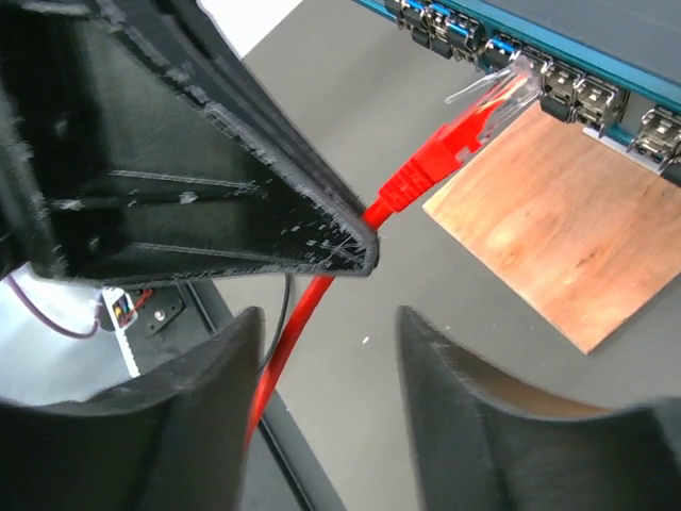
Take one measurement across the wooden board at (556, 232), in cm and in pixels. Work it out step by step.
Real size ≈ 17.1 cm
Opposite edges: (510, 285), (624, 157)
Size in the image = √((624 − 510)² + (285 − 157)²) = 171 px
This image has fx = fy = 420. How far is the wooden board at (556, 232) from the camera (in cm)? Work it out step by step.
Distance from the camera = focal length × real size ÷ size in the image = 420 × 17.1 ÷ 171 = 42.0 cm
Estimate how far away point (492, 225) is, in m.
0.441
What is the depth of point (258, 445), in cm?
46.5
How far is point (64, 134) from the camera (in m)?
0.091
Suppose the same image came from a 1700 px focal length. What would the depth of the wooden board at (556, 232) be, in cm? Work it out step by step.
Distance from the camera = focal length × real size ÷ size in the image = 1700 × 17.1 ÷ 171 = 170.0 cm
